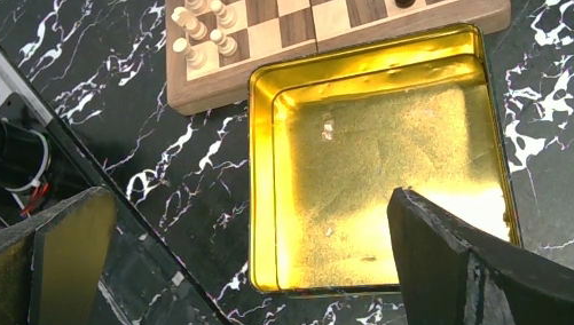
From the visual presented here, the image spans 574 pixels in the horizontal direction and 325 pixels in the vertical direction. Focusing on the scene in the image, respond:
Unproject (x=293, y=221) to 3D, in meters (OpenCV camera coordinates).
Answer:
(0.005, 0.046, 0.390)

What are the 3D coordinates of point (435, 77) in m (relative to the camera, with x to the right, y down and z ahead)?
(0.112, -0.065, 0.375)

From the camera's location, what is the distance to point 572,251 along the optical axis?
31.9cm

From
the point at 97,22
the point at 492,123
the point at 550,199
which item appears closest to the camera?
the point at 550,199

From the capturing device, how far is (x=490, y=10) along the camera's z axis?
35.3 centimetres

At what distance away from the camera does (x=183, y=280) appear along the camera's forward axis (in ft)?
1.37

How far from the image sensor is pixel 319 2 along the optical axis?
407mm

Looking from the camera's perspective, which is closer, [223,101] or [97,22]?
[223,101]

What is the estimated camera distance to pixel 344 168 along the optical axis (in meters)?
0.39

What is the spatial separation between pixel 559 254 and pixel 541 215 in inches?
1.04

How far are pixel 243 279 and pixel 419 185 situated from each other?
0.15 m

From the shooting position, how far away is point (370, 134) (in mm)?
385

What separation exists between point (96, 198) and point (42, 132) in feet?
1.43

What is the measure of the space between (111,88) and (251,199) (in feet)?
0.79

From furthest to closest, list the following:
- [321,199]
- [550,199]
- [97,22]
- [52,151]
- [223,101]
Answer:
[97,22] > [52,151] > [223,101] > [321,199] > [550,199]

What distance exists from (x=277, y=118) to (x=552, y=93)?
0.669ft

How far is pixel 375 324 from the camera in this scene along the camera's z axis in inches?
13.85

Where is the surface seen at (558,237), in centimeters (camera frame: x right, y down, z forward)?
(17.4, 4.8, 32.4)

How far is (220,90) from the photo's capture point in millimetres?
423

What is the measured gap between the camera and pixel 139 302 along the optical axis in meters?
0.43

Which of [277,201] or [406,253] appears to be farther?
[277,201]

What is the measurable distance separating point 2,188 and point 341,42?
1.142ft

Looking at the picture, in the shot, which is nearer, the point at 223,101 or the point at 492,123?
the point at 492,123
